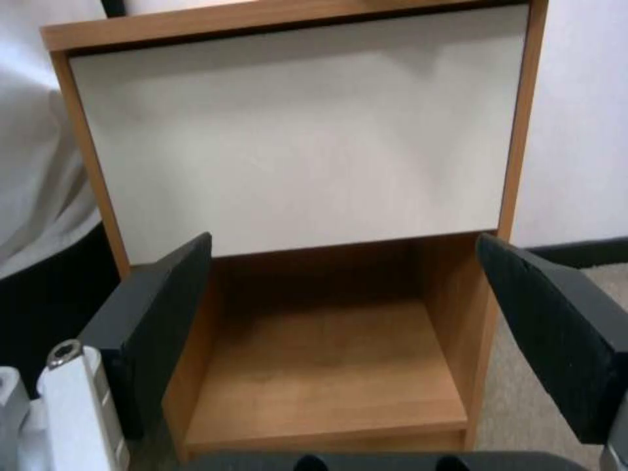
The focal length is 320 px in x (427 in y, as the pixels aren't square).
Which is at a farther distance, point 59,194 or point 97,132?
point 59,194

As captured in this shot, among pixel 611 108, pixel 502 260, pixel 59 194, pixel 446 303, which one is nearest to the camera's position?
pixel 502 260

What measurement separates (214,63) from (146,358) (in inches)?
8.16

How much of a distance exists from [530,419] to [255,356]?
44.0 cm

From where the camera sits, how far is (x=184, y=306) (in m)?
0.10

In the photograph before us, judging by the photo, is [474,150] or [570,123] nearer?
[474,150]

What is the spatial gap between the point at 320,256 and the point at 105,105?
451mm

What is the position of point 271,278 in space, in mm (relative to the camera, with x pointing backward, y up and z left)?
(-660, -65, 87)

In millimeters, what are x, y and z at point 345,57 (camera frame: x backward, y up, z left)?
(-244, 102, -24)

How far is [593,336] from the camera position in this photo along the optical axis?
70 millimetres

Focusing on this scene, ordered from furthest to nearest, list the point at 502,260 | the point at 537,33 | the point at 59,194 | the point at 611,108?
1. the point at 611,108
2. the point at 59,194
3. the point at 537,33
4. the point at 502,260

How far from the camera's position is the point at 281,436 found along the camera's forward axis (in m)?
0.42

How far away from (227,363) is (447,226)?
371 mm

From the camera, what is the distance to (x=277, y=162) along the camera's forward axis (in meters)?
0.28

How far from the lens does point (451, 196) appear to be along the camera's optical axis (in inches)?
11.31

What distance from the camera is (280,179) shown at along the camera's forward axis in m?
0.28

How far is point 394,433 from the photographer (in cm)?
41.5

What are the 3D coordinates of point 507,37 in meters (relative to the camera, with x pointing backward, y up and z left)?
(-0.239, 0.112, -0.146)

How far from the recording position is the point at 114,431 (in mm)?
69

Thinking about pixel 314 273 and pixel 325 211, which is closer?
pixel 325 211

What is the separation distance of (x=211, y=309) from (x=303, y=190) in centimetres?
32.4

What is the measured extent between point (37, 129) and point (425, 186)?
1.179 feet

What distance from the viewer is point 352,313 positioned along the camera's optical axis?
22.17 inches
